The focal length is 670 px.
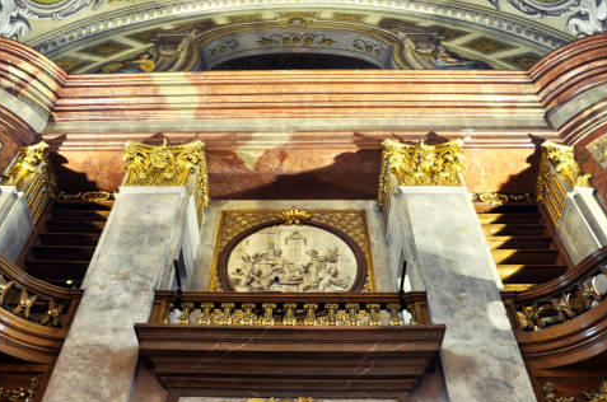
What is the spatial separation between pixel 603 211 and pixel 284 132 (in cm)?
388

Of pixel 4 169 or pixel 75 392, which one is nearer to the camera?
pixel 75 392

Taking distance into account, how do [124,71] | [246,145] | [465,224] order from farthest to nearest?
1. [124,71]
2. [246,145]
3. [465,224]

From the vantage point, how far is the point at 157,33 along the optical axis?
11.6m

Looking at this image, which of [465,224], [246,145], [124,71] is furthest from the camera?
[124,71]

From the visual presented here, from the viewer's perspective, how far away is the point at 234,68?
1187 centimetres

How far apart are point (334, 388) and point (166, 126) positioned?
4.68 meters

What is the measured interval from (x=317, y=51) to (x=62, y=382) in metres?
8.34

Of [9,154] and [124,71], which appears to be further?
[124,71]

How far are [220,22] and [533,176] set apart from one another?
6.16 m

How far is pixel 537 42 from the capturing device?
11.0m

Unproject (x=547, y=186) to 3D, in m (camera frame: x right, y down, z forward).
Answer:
(3.04, -0.18, 8.45)

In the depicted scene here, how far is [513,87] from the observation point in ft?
30.1

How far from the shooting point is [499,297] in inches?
245

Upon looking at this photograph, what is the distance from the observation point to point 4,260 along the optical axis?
5.81 m

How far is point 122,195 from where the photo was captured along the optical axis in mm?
7586

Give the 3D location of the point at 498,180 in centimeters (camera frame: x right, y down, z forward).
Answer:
(256, -27, 892)

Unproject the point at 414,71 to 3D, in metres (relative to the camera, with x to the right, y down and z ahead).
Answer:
(1.51, -1.76, 9.23)

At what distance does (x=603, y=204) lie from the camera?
7446 millimetres

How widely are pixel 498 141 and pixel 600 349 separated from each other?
3790 millimetres

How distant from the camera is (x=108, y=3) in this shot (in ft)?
38.3

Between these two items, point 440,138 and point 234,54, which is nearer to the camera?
point 440,138

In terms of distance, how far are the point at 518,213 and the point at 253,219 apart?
3.43 m
